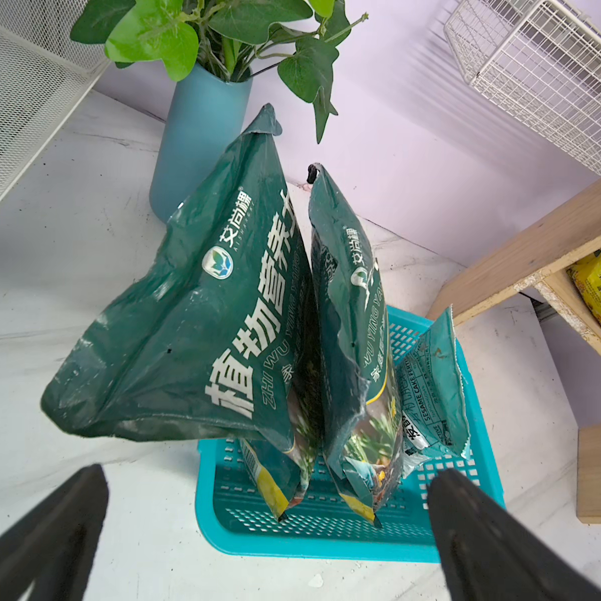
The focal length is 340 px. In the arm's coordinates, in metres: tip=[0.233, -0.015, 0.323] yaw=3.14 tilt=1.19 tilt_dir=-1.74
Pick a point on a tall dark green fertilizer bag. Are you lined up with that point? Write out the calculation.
Tall dark green fertilizer bag: at (196, 359)
Going straight down, the gripper lands at: (152, 560)
Error right in the picture: about -0.022 m (measured in the arm's xy plane; from this camera angle, the point appears right of the landing spot)
Error up in the picture: about 0.056 m
Picture right, in the arm's axes = (cos(yaw), sin(yaw)) = (cos(3.14), sin(3.14)) = (-1.000, 0.002)
Picture up, in the arm's axes = (-sin(yaw), cos(yaw)) = (-0.002, -1.000)
Move = error right * picture right + error up * picture up = -0.022 * (-1.000, 0.002) + 0.056 * (-0.002, -1.000) = (0.022, -0.056) m
Target = tip + move = (0.233, -0.015) + (0.022, -0.056) = (0.255, -0.071) m
Distance to move = sqrt(0.022^2 + (-0.056)^2) = 0.060 m
Lined up (within 0.02 m)? 0.060 >= 0.02, so no
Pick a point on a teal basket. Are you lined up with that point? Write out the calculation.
Teal basket: at (322, 531)
Going straight down, the gripper lands at: (152, 560)
Error right in the picture: about 0.134 m
Error up in the picture: about 0.018 m
Picture right, in the arm's axes = (cos(yaw), sin(yaw)) = (cos(3.14), sin(3.14)) = (-1.000, 0.002)
Picture up, in the arm's axes = (-sin(yaw), cos(yaw)) = (-0.002, -1.000)
Move = error right * picture right + error up * picture up = 0.134 * (-1.000, 0.002) + 0.018 * (-0.002, -1.000) = (-0.134, -0.018) m
Target = tip + move = (0.233, -0.015) + (-0.134, -0.018) = (0.099, -0.033) m
Distance to move = sqrt((-0.134)^2 + (-0.018)^2) = 0.135 m
Lined up (within 0.02 m)? 0.135 >= 0.02, so no
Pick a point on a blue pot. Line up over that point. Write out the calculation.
Blue pot: at (209, 105)
Going straight down, the gripper lands at: (152, 560)
Error right in the picture: about -0.047 m (measured in the arm's xy plane; from this camera angle, the point appears right of the landing spot)
Error up in the picture: about 0.342 m
Picture right, in the arm's axes = (cos(yaw), sin(yaw)) = (cos(3.14), sin(3.14)) = (-1.000, 0.002)
Picture up, in the arm's axes = (-sin(yaw), cos(yaw)) = (-0.002, -1.000)
Move = error right * picture right + error up * picture up = -0.047 * (-1.000, 0.002) + 0.342 * (-0.002, -1.000) = (0.046, -0.342) m
Target = tip + move = (0.233, -0.015) + (0.046, -0.342) = (0.279, -0.357) m
Distance to move = sqrt(0.046^2 + (-0.342)^2) = 0.345 m
Already lined up (within 0.02 m)? 0.345 >= 0.02, so no
